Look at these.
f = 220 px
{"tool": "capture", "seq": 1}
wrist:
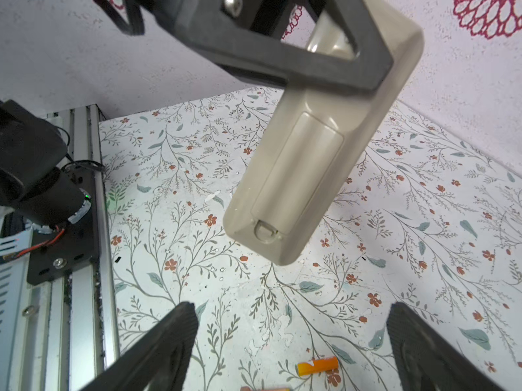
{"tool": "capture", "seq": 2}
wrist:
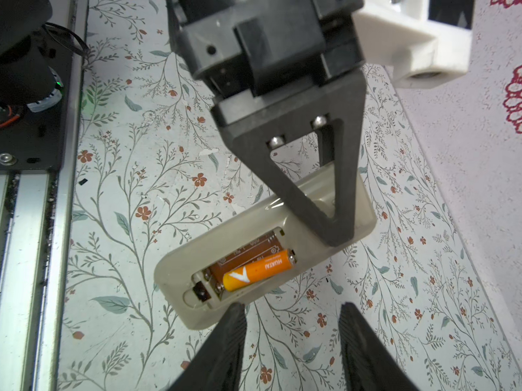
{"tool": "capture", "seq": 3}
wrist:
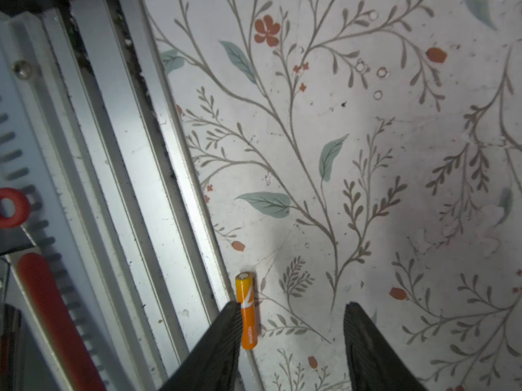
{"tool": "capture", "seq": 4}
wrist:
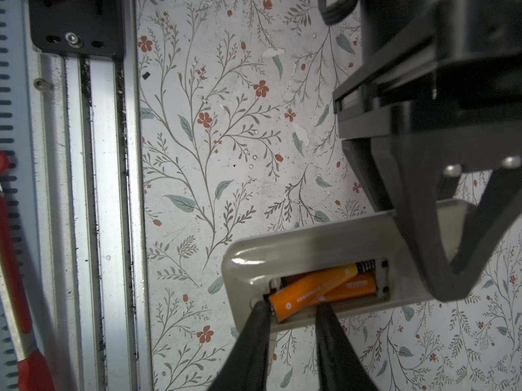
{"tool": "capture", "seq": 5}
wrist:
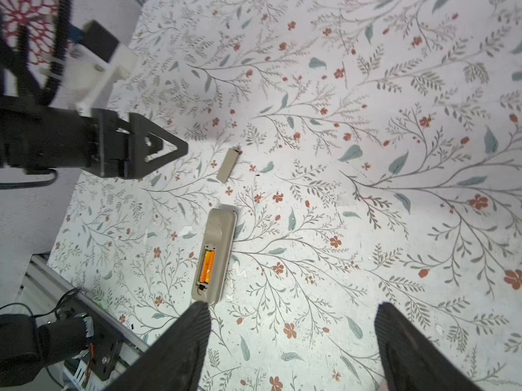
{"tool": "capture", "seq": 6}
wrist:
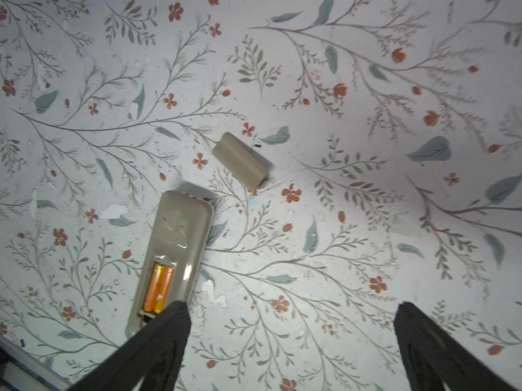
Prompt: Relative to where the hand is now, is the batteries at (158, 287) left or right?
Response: left

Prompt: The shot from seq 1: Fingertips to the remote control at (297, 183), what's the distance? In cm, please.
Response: 5.6 centimetres

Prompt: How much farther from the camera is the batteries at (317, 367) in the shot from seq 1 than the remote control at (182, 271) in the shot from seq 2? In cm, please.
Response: 10.9 centimetres

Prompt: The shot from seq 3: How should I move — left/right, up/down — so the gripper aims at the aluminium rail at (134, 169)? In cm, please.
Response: left by 9.9 centimetres, then up by 3.6 centimetres

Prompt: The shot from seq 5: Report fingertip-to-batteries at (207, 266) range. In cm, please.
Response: 27.5 centimetres

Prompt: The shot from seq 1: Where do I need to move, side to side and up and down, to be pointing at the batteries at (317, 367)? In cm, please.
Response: right by 2.7 centimetres, then down by 17.0 centimetres

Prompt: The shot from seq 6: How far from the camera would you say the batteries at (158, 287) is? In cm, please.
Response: 19.7 centimetres

